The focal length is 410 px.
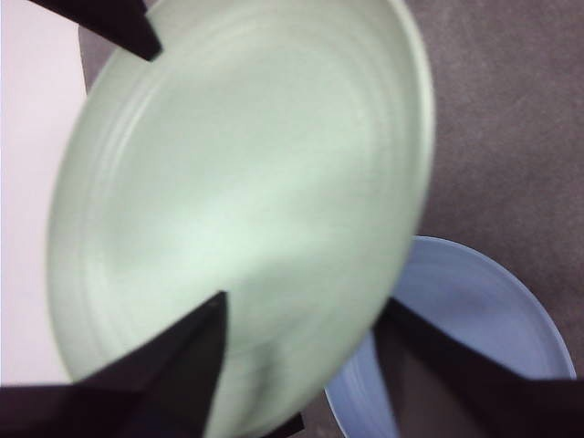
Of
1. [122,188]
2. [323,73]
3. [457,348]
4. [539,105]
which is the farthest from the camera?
[539,105]

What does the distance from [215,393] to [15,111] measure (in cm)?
81.9

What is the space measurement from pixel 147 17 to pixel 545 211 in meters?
0.250

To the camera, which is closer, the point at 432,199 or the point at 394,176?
the point at 394,176

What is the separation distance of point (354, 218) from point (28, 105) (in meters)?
0.843

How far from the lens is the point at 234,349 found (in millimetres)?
140

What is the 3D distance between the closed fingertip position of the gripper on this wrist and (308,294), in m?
0.004

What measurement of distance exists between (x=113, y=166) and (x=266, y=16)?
0.311 ft

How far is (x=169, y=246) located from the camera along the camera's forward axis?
0.572 feet

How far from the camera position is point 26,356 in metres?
0.645

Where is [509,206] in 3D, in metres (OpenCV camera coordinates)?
(0.141, -0.009, 0.280)

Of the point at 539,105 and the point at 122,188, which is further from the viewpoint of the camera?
the point at 539,105

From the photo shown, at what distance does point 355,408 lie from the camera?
361 millimetres

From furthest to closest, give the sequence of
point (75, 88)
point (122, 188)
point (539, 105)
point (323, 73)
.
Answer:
1. point (75, 88)
2. point (539, 105)
3. point (122, 188)
4. point (323, 73)

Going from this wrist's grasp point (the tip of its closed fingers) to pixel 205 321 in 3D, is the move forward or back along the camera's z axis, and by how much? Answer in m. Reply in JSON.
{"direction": "back", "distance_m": 0.024}

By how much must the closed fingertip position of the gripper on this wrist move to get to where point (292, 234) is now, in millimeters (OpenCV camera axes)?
(-2, -22, 13)

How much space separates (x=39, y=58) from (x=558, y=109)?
896 millimetres

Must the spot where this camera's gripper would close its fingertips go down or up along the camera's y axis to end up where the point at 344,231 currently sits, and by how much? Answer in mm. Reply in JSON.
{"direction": "up", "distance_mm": 23}

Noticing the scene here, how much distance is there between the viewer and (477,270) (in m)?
0.282

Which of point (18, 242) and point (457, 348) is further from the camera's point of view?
point (18, 242)

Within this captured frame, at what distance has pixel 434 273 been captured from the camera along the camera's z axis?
311 mm

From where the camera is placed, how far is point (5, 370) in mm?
622

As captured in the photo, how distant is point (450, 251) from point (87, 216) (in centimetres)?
22.6

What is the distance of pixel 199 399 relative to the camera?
0.106 m

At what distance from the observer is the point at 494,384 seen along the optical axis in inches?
2.84

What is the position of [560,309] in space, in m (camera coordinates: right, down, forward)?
(0.164, 0.056, 0.261)

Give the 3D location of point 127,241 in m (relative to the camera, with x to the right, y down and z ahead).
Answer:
(-0.074, 0.009, 0.180)
